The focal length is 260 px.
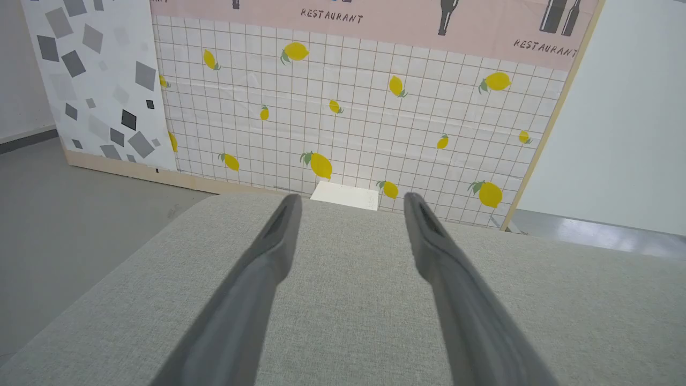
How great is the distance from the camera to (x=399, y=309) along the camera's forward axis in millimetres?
255

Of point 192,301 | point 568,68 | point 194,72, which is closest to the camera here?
point 192,301

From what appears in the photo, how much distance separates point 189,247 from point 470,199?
0.872 metres

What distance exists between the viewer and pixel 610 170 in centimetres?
96.2

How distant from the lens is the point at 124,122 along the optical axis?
38.60 inches

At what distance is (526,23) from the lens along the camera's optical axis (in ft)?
2.224

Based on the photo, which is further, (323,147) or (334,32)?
(323,147)

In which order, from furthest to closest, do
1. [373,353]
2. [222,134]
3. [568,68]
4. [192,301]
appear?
1. [222,134]
2. [568,68]
3. [192,301]
4. [373,353]

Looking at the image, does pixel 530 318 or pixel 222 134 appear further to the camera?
pixel 222 134

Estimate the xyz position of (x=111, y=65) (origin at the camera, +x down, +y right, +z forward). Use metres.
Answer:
(-0.416, -0.807, 0.880)

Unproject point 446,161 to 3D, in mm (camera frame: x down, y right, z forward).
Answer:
(-77, 346, 868)

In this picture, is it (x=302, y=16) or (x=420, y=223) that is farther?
(x=302, y=16)

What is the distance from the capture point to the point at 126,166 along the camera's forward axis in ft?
3.547

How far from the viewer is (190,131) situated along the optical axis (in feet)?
3.137

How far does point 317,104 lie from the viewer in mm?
846

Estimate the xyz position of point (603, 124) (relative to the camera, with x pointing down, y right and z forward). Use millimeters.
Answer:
(-215, 938, 896)

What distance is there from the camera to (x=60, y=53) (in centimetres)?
88.7

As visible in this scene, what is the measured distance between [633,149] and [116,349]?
147.9 cm

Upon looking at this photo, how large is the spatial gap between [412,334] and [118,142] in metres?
1.287

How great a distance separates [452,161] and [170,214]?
1.019 metres

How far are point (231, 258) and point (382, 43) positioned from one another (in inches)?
27.70

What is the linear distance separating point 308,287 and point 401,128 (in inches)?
26.73

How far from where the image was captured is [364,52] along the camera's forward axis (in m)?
0.761
